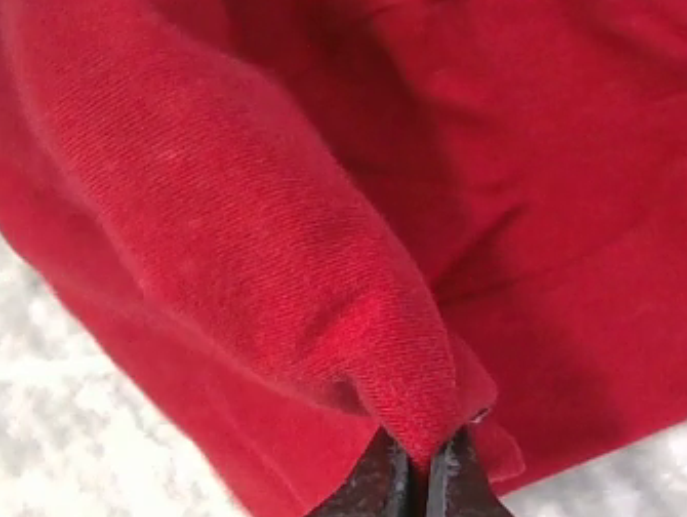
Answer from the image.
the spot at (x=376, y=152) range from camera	26.0 cm.
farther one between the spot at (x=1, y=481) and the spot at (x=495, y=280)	The spot at (x=1, y=481).
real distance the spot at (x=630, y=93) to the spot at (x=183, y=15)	12.7 cm.
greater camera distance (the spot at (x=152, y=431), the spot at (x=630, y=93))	The spot at (x=152, y=431).
